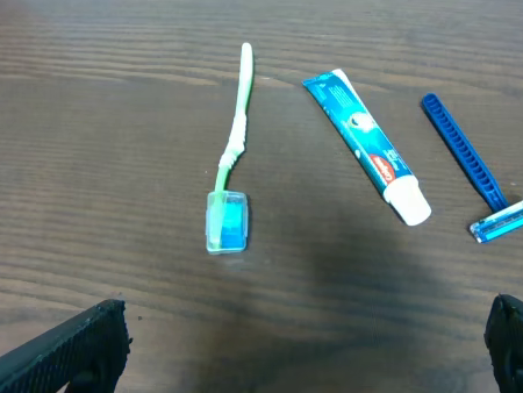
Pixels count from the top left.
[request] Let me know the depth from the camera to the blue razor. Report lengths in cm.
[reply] 21.4 cm
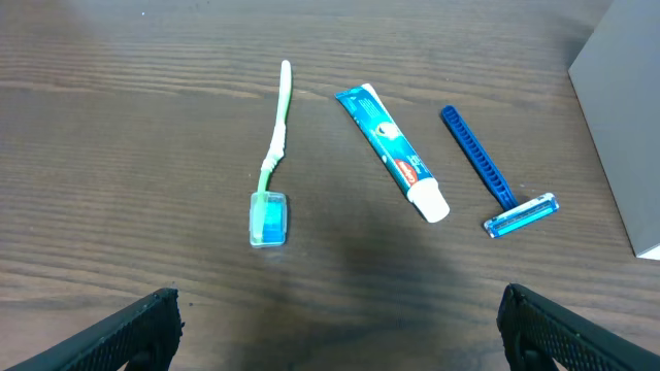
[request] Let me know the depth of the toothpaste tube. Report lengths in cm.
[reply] 26.9 cm
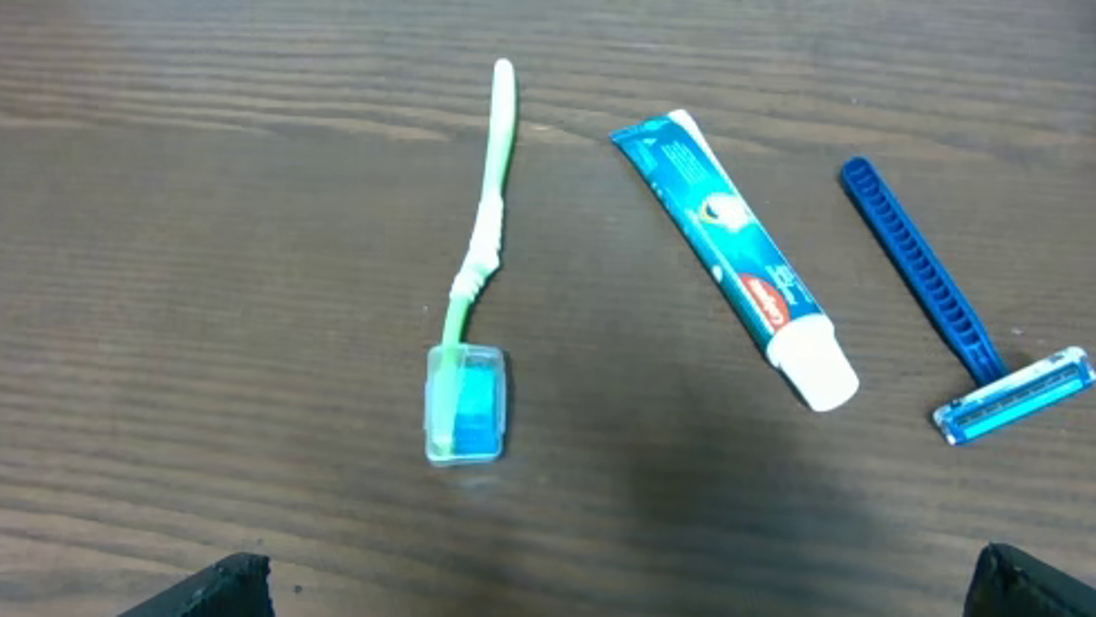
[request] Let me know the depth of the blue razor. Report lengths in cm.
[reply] 21.4 cm
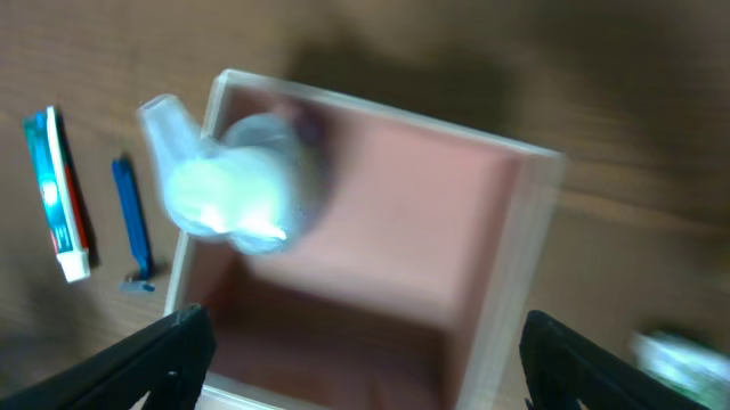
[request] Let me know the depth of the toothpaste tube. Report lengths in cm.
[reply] 30.8 cm
